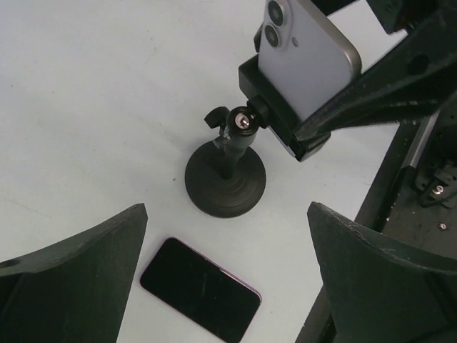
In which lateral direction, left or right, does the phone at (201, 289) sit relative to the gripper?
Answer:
left
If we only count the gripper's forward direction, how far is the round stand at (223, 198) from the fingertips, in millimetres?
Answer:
132mm
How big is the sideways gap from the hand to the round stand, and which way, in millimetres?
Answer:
8mm to the left
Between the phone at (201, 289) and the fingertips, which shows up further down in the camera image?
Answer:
the phone at (201, 289)
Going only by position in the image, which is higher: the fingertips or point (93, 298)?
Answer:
the fingertips
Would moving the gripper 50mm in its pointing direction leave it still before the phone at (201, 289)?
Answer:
no
